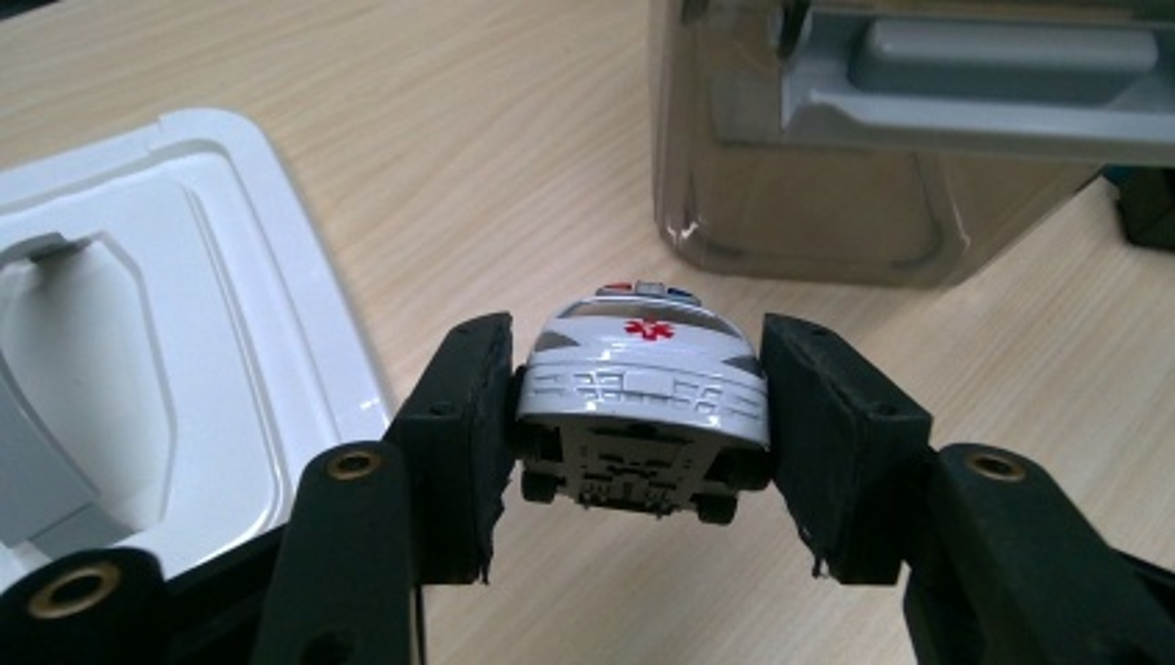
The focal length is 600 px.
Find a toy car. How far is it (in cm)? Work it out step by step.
Location: (641, 394)
Opposite edges: (519, 403), (766, 403)
Apparent size = 766 − 519 = 247 px
Actual size ≈ 3.8 cm
Distance from the camera = focal length × actual size ÷ apparent size = 600 × 3.8 ÷ 247 = 9.2 cm
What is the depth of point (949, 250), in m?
0.20
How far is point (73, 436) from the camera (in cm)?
18.9
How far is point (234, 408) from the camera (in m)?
0.19
